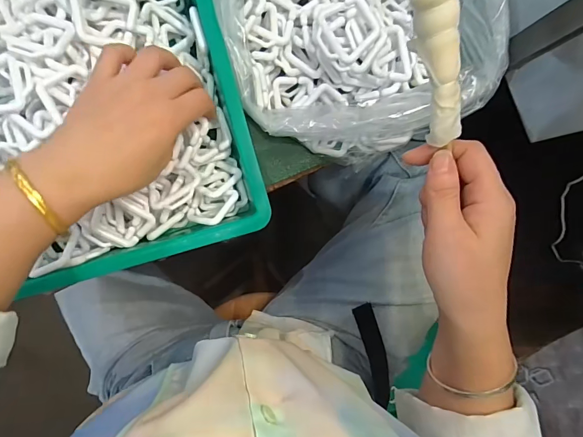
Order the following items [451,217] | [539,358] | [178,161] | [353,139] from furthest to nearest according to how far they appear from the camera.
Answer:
[539,358]
[353,139]
[178,161]
[451,217]

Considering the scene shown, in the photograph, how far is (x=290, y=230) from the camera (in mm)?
1068

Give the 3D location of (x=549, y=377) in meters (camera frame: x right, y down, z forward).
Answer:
(0.725, 0.456, 1.085)

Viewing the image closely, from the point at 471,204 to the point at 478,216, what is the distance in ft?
0.033

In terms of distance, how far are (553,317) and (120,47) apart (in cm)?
84.8

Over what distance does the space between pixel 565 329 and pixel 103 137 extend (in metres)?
0.856

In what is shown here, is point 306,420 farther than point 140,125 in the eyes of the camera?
No

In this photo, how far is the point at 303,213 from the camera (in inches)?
41.75

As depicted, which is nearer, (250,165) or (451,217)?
(451,217)

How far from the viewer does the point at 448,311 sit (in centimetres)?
27.0

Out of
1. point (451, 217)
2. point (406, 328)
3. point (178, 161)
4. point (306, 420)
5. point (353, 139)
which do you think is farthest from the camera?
point (406, 328)

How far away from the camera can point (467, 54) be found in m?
0.371

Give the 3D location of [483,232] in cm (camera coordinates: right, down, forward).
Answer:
(12.2, 1.0, 24.8)

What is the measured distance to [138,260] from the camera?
35.4cm

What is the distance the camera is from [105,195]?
0.254m

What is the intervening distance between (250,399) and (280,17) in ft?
1.129

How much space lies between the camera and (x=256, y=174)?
35.1 centimetres

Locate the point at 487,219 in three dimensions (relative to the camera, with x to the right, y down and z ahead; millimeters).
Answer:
(125, 1, 249)

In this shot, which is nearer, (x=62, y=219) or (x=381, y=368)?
(x=62, y=219)

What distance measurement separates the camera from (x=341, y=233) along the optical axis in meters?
0.557

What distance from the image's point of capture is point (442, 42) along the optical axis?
8.97 inches

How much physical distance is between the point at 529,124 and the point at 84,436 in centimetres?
56.5

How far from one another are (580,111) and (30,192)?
1.657ft
